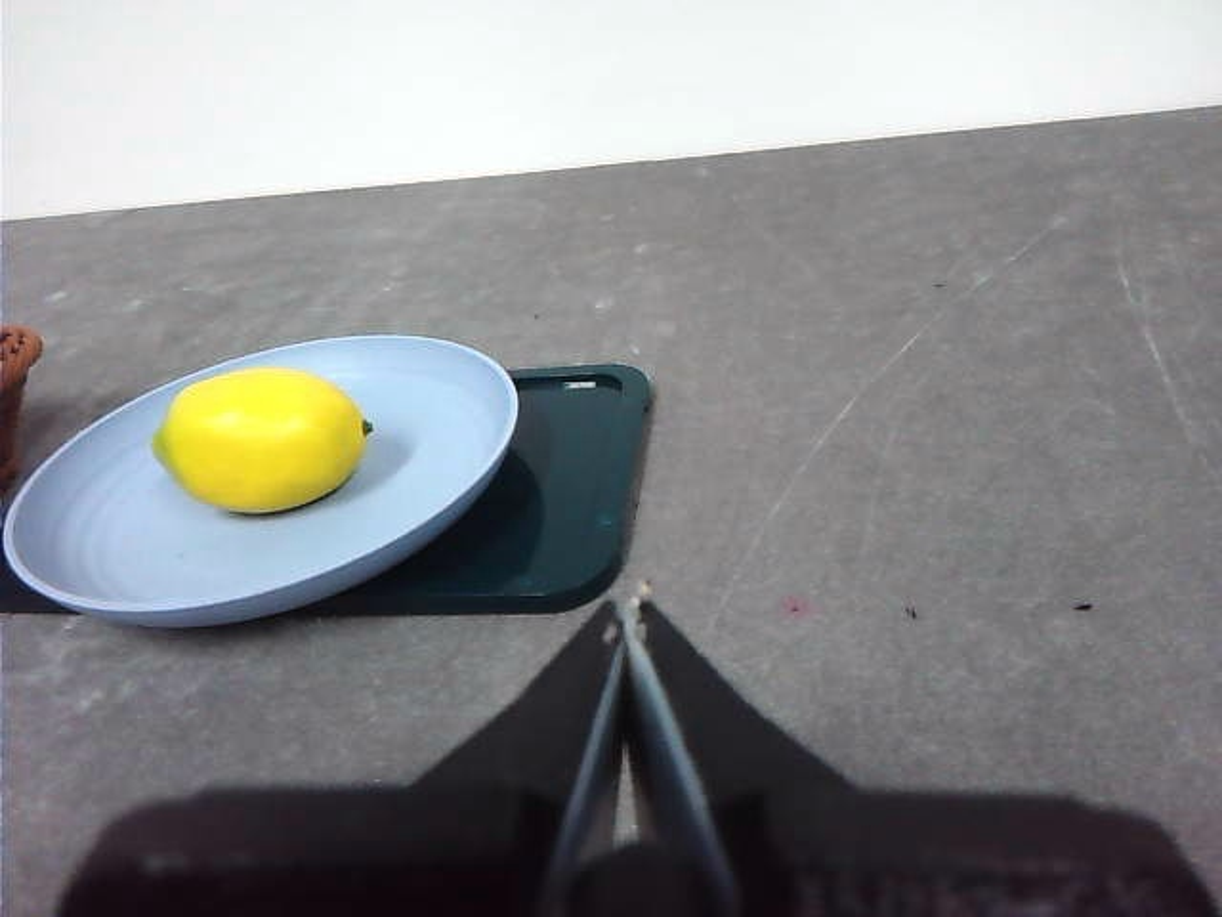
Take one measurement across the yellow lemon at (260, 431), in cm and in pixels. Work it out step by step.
Real size ≈ 5.8 cm
Edges: (260, 365), (260, 512)
Apparent size = 512 − 365 = 147 px
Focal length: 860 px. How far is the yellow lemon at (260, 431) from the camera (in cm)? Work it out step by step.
Depth = focal length × real size / apparent size = 860 × 5.8 / 147 = 33.9 cm
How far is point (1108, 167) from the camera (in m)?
0.588
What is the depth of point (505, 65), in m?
0.695
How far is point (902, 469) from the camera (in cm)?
34.3
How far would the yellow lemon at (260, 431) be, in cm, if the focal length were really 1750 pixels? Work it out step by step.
Depth = focal length × real size / apparent size = 1750 × 5.8 / 147 = 69.0 cm
